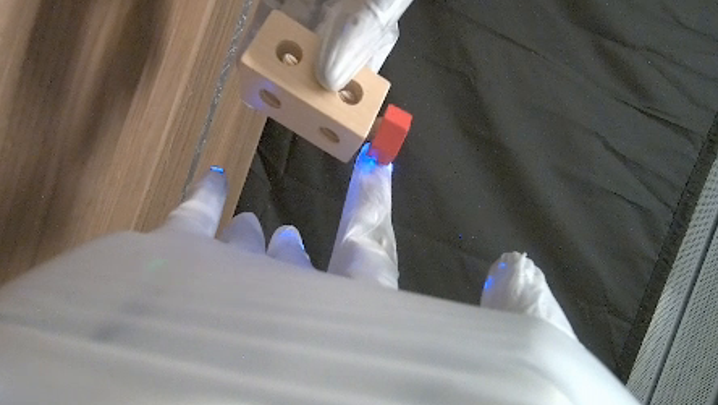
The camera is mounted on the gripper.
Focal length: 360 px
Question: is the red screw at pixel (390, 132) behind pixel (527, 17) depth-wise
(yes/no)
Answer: no

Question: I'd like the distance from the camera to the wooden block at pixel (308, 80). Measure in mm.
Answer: 150 mm or so.

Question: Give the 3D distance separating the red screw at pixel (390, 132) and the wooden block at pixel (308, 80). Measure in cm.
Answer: Close to 4.1 cm.

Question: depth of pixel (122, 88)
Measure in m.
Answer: It's 0.232 m away.

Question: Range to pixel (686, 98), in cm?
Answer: Depth: 73.9 cm.

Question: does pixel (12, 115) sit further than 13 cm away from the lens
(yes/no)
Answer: yes

